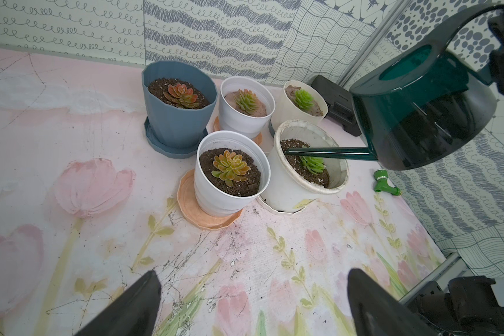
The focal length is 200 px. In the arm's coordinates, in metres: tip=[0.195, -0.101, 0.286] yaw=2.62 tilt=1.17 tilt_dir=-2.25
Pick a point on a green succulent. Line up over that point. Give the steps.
Green succulent: at (312, 163)
Where the gripper would land: (191, 318)
Gap right in the image ≈ 0.182 m
Gap up in the image ≈ 0.239 m
Image right, in the arm's axes = (cos(yaw), sin(yaw)) = (cos(2.62), sin(2.62)) = (-0.867, 0.498)
Image up, in the arm's axes = (-sin(yaw), cos(yaw)) = (-0.498, -0.867)
Move = gap right * image right + gap up * image up = 0.182 * (-0.867, 0.498) + 0.239 * (-0.498, -0.867) = (-0.277, -0.117) m
Goal = tip + move = (0.195, -0.101) + (-0.277, -0.117) = (-0.082, -0.218) m
Length of the move = sqrt((-0.277)^2 + (-0.117)^2) = 0.301 m
Lined up to begin with (within 0.02 m)? 0.301 >= 0.02, so no
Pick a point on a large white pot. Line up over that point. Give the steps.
Large white pot: at (286, 187)
Where the gripper would land: (191, 318)
Gap right in the image ≈ 0.127 m
Gap up in the image ≈ 0.186 m
Image right, in the arm's axes = (cos(yaw), sin(yaw)) = (cos(2.62), sin(2.62)) = (-0.867, 0.498)
Image up, in the arm's axes = (-sin(yaw), cos(yaw)) = (-0.498, -0.867)
Move = gap right * image right + gap up * image up = 0.127 * (-0.867, 0.498) + 0.186 * (-0.498, -0.867) = (-0.203, -0.098) m
Goal = tip + move = (0.195, -0.101) + (-0.203, -0.098) = (-0.008, -0.199) m
Length of the move = sqrt((-0.203)^2 + (-0.098)^2) = 0.225 m
Lined up to begin with (within 0.02 m)? 0.225 >= 0.02, so no
